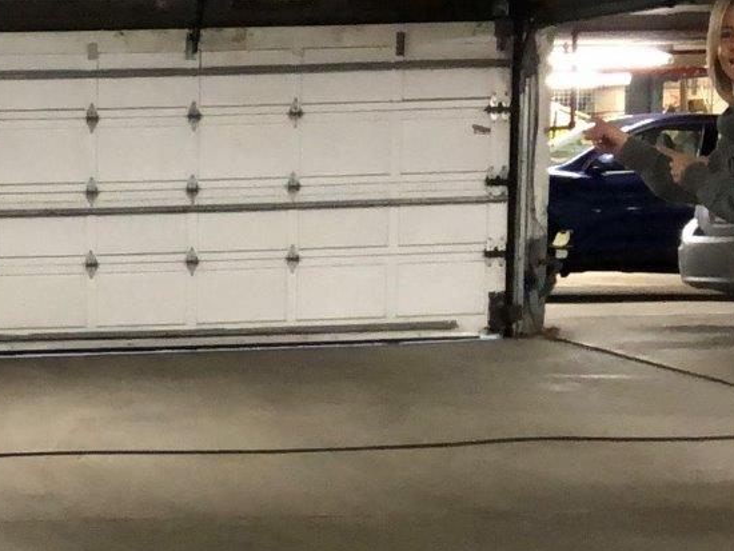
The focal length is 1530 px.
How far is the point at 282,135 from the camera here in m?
11.0

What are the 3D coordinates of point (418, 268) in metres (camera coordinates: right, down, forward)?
(0.37, -0.05, 11.22)

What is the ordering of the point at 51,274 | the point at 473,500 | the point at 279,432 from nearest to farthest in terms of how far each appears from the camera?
the point at 473,500 → the point at 279,432 → the point at 51,274

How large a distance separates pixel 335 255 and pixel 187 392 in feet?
8.04

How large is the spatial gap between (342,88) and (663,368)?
3.10 meters

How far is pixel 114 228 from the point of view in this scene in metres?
10.8

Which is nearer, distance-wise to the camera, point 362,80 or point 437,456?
point 437,456

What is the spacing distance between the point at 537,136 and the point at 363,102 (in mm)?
1315

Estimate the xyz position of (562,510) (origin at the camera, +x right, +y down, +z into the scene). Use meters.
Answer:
(0.75, 0.91, 5.92)

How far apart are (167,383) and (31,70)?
8.77 ft

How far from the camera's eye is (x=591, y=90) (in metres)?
29.8

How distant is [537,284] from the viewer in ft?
37.5

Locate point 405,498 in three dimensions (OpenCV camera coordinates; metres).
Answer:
(0.15, 0.90, 6.14)

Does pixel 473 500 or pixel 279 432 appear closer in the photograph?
pixel 473 500

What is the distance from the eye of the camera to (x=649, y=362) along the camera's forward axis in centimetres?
995

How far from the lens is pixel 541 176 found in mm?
11458

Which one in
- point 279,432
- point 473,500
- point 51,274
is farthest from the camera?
point 51,274

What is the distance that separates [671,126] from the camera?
13.3 m

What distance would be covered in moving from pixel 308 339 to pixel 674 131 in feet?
13.8

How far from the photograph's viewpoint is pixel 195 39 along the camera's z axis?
10.7 meters

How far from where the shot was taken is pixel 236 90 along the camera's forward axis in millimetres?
10890

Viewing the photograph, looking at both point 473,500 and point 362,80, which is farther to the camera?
point 362,80

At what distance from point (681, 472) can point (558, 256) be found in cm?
516
